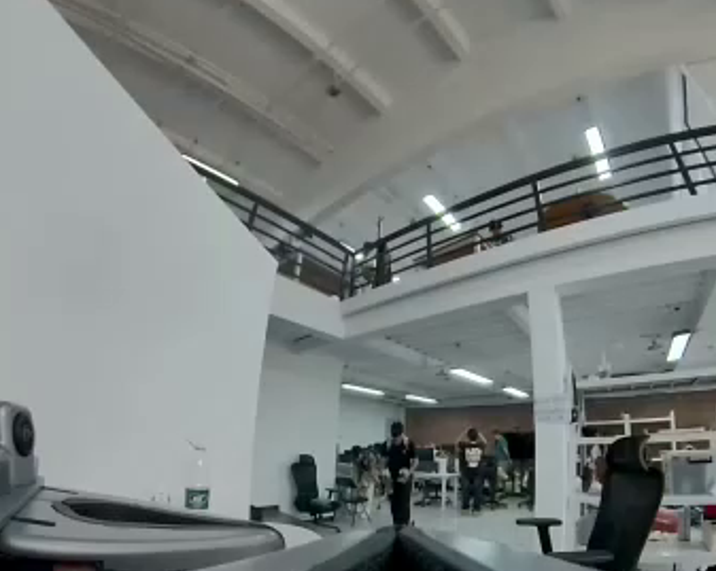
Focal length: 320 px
From the camera, how far is the spot at pixel <338, 440>?
A) 34.5 feet B) 16.5 feet C) 72.1 feet D) 150.9 feet

B)

Length of the straight line joining the spot at pixel <432, 139> and the spot at pixel <655, 172>?
A) 13.3 feet B) 6.3 feet C) 19.4 feet D) 9.2 feet

D)

Depth-wise, the spot at pixel <313, 179> or the spot at pixel <655, 172>: which comes first?
A) the spot at pixel <655, 172> B) the spot at pixel <313, 179>

A)

Distance of the spot at pixel <349, 181> from the lens?
A) 10.4 feet B) 18.0 feet

B)

Measure the spot at pixel <313, 179> to the spot at pixel <338, 440>, straight line.
A) 27.8 feet B) 15.9 feet

B)

The spot at pixel <262, 385>: less than 30 feet from camera?
A) Yes B) No

A)

Tell me the distance from the camera to the spot at pixel <432, 139>.
A) 14.4 feet B) 29.8 feet

A)

For this image, determine the depth of the spot at pixel <149, 404>.
A) 7.9 feet B) 12.2 feet C) 5.1 feet D) 3.3 feet

D)

